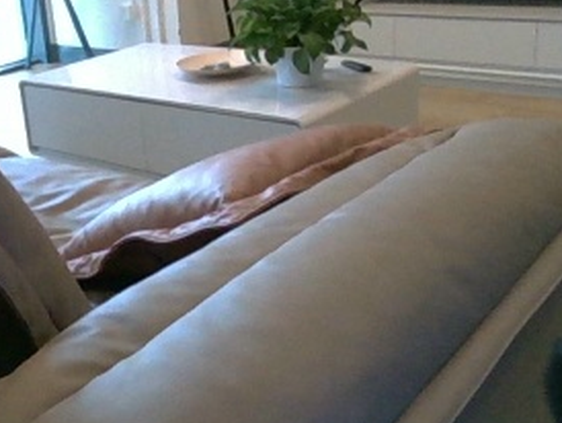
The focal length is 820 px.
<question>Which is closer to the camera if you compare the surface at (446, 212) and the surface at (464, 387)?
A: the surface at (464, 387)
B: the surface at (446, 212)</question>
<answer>A</answer>
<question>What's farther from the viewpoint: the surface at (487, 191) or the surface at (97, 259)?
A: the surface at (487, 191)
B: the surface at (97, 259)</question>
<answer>B</answer>
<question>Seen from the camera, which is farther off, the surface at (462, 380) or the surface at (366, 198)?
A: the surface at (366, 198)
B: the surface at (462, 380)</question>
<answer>A</answer>
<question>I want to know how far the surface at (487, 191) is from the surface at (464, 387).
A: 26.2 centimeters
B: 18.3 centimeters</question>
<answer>A</answer>
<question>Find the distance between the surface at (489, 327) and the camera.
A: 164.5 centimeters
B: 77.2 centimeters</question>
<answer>B</answer>
